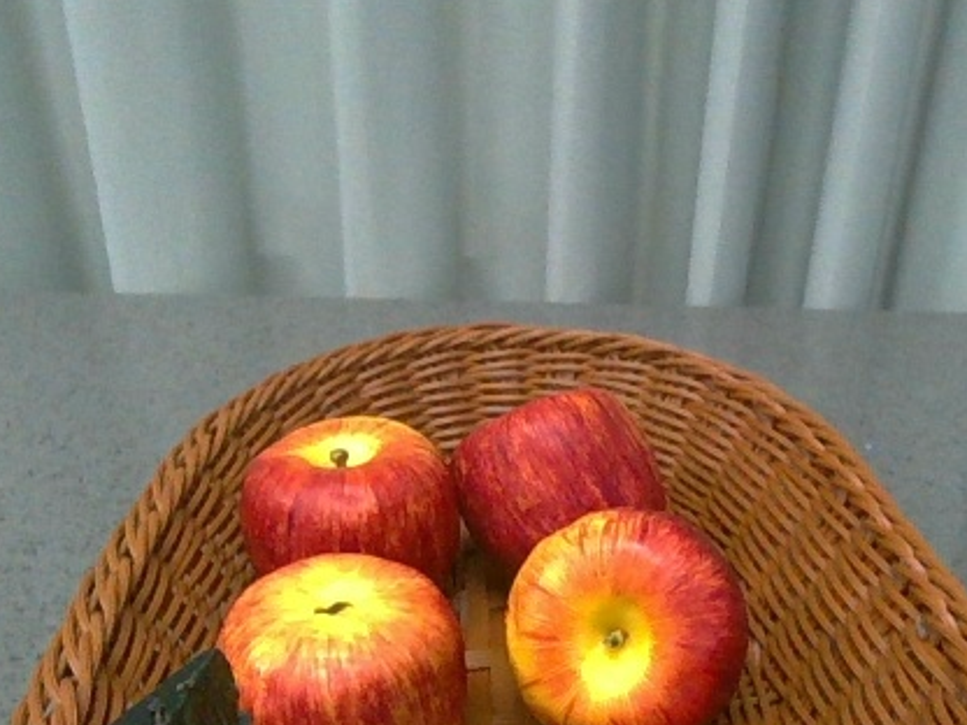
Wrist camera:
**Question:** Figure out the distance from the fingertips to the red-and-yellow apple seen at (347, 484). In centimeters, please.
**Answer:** 19.7

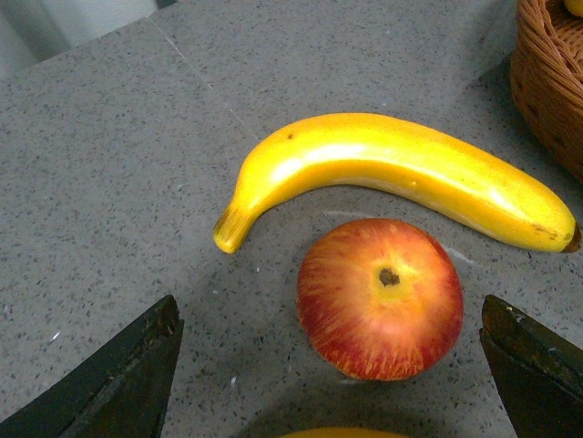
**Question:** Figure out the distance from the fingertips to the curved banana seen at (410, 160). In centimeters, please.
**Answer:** 12.1

